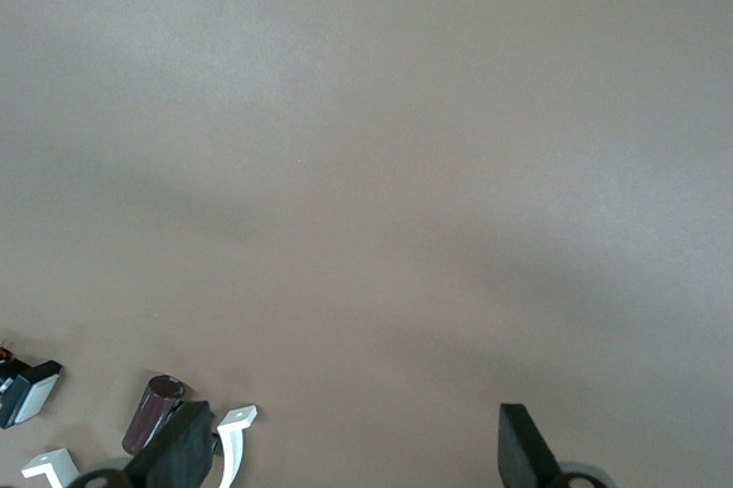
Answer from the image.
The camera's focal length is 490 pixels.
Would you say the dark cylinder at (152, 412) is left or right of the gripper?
left
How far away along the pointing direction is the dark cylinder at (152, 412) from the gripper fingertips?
21.7 cm
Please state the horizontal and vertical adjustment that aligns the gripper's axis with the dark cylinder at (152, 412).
left: 17.7 cm / down: 9.1 cm
